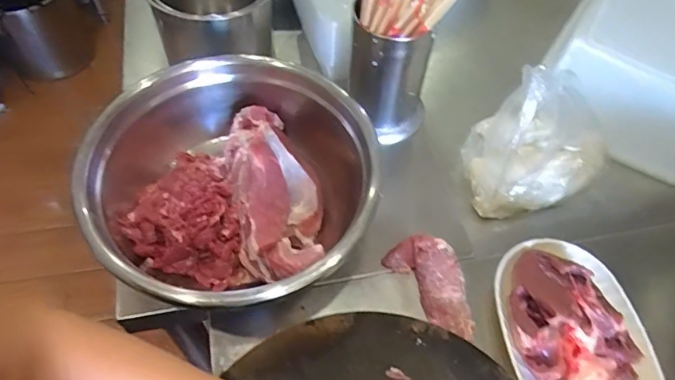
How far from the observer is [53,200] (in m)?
1.279

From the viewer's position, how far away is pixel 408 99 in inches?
23.92

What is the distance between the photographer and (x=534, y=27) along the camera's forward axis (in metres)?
1.294

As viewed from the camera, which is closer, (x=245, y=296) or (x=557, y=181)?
(x=245, y=296)

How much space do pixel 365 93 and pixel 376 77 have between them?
3.2 cm

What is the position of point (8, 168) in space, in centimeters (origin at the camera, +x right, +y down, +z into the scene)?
(-87.4, -5.8, 129.2)

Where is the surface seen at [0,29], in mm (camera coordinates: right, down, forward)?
(-868, -414, 1252)

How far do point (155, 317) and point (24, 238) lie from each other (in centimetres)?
97.2

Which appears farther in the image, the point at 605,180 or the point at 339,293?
the point at 605,180

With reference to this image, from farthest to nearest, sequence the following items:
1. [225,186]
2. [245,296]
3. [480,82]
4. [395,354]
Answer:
1. [480,82]
2. [225,186]
3. [395,354]
4. [245,296]

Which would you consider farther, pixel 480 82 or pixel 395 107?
pixel 480 82

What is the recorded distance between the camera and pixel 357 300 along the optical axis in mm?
522

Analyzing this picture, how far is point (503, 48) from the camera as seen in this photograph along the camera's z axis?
1341mm

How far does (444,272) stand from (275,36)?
426 mm

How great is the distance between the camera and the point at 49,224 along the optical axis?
1279 mm

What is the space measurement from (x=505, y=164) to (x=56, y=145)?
1211 mm

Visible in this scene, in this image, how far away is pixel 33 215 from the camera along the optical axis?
4.194 feet

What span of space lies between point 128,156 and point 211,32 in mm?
182

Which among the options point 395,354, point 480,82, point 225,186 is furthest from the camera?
point 480,82

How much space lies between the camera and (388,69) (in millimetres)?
560

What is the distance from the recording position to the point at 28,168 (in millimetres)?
1293

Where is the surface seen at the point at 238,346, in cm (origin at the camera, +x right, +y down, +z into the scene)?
(-9.8, 15.5, 48.3)

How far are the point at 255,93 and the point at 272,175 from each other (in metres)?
0.119
